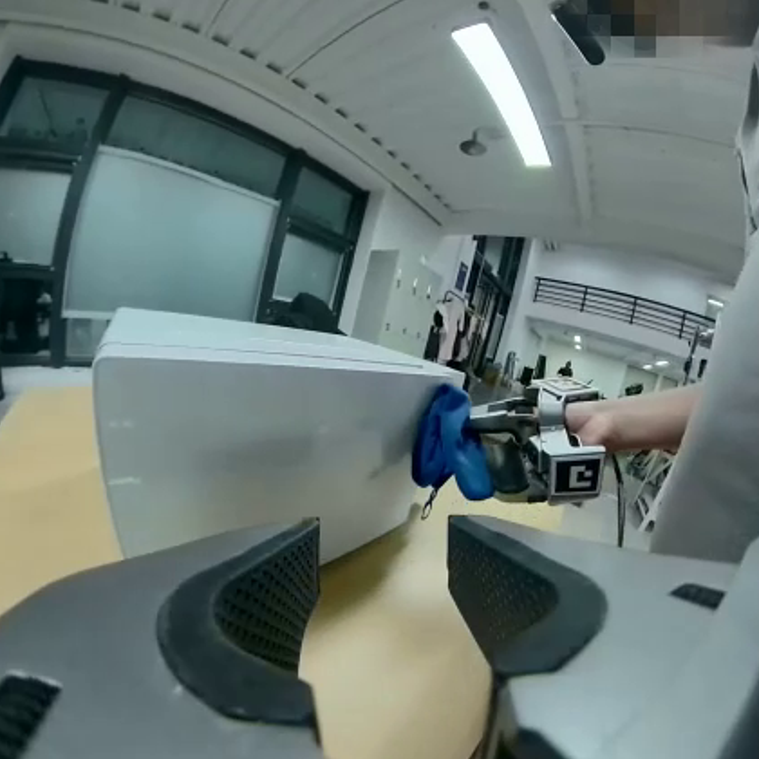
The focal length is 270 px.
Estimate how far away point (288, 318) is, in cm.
109.2
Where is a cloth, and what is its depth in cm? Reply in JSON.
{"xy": [443, 440], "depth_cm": 31.7}
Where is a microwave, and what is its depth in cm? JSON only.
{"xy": [257, 429], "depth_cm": 17.9}
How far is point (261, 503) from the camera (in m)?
0.20
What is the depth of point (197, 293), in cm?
207.6
